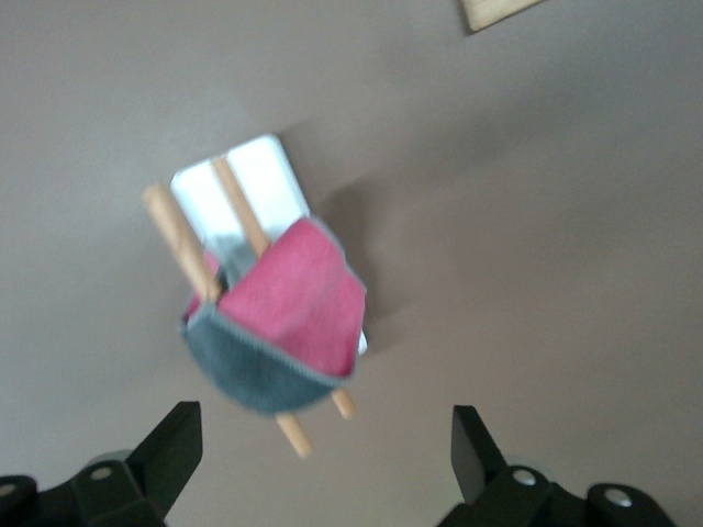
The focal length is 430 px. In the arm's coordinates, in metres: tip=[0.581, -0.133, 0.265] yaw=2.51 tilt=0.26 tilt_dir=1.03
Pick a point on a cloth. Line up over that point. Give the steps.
Cloth: at (287, 318)
Going straight down, the gripper lands at: (335, 273)
Error right in the picture ≈ -0.035 m
Error up in the picture ≈ -0.020 m
Picture right, in the arm's axes = (cos(yaw), sin(yaw)) = (cos(2.51), sin(2.51)) = (-0.807, 0.590)
Picture up, in the arm's axes = (-sin(yaw), cos(yaw)) = (-0.590, -0.807)
Move = error right · picture right + error up · picture up = -0.035 · (-0.807, 0.590) + (-0.020) · (-0.590, -0.807) = (0.040, -0.005) m
New position = tip + move = (0.581, -0.133) + (0.040, -0.005) = (0.621, -0.138) m
Distance to move = √(0.040² + (-0.005)²) = 0.040 m
Already lined up (within 0.02 m)? 0.040 ≥ 0.02, so no
